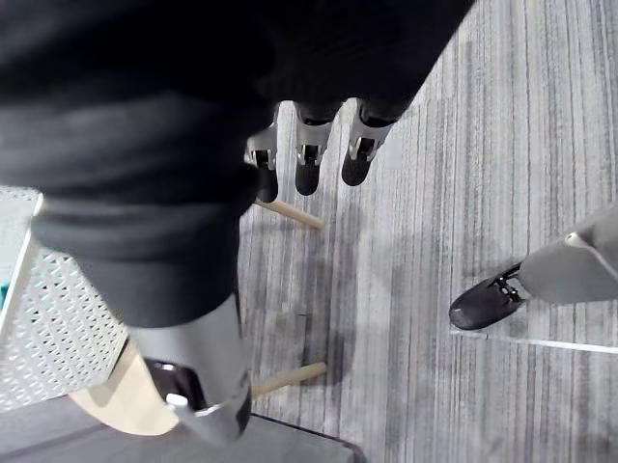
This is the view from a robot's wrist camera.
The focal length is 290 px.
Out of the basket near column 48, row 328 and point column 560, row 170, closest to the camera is the basket near column 48, row 328.
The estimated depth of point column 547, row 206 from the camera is 512 millimetres.
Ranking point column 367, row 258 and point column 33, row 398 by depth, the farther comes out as point column 367, row 258.
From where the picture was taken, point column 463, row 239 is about 571 millimetres away.
